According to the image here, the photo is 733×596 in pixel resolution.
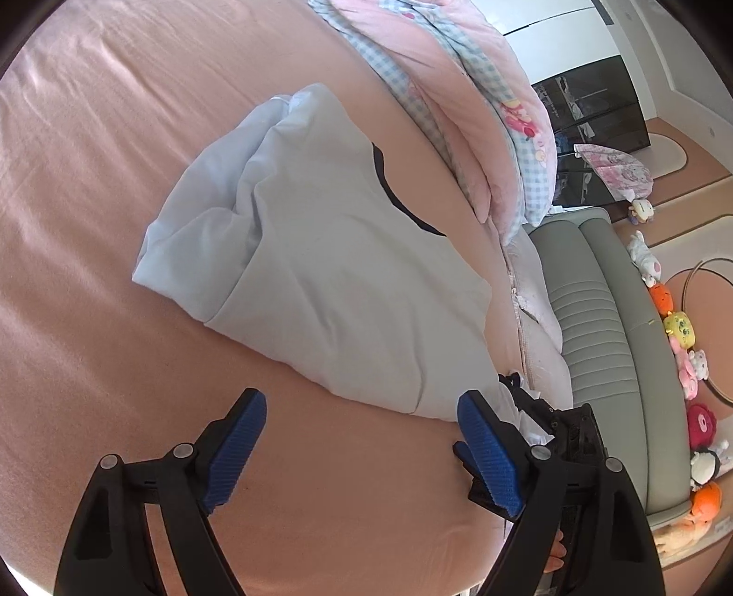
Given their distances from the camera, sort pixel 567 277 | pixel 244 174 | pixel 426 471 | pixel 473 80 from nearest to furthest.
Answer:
1. pixel 244 174
2. pixel 426 471
3. pixel 473 80
4. pixel 567 277

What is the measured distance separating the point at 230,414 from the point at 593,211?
1.863 metres

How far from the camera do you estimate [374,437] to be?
7.15 inches

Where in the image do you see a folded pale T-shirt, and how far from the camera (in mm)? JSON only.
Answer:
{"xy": [327, 274], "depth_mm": 166}

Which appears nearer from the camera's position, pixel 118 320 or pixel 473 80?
pixel 118 320

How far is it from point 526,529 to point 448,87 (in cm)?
73.1

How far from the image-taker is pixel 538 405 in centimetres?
18.1

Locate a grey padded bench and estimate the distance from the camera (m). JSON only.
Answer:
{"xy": [598, 321], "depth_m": 0.883}

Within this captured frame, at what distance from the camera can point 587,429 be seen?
0.490 ft

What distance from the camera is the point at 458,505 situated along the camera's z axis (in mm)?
225

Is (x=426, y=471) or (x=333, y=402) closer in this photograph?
(x=333, y=402)

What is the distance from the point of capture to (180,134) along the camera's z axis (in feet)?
0.455

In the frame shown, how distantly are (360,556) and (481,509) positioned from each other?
0.217 metres

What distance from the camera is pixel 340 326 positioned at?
159 mm

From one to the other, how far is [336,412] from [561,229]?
163.7 centimetres

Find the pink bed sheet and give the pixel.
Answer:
(85, 227)

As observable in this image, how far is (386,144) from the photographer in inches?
15.93

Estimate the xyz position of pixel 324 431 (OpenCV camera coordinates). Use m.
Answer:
(-0.024, 0.078, 0.153)

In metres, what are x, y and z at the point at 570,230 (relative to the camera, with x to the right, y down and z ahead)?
(1.123, -0.390, 1.259)

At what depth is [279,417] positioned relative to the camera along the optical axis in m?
0.135
